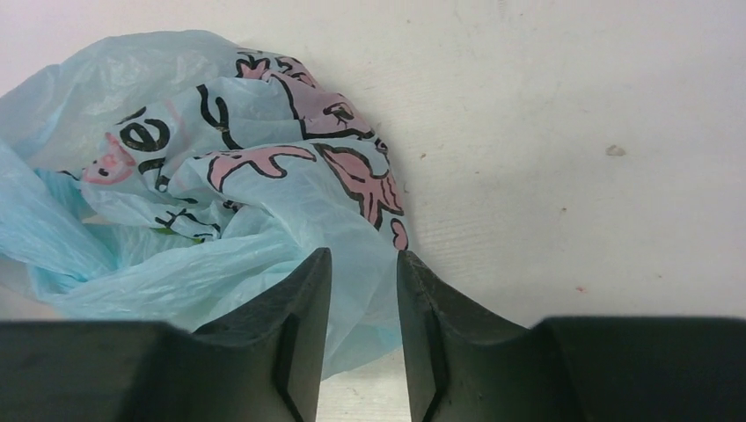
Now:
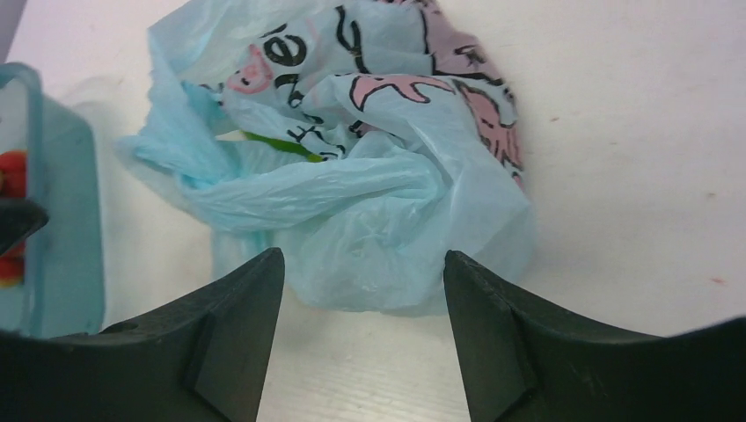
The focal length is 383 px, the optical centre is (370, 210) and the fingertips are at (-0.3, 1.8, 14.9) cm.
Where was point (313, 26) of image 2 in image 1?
[174, 109]
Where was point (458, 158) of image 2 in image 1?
[312, 234]
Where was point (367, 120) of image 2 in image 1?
[233, 199]
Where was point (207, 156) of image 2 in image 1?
[75, 247]
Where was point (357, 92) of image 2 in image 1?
[214, 175]
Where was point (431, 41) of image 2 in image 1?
[298, 107]
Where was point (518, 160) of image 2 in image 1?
[397, 205]
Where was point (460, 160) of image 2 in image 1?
[314, 235]
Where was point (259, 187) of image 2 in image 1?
[128, 283]
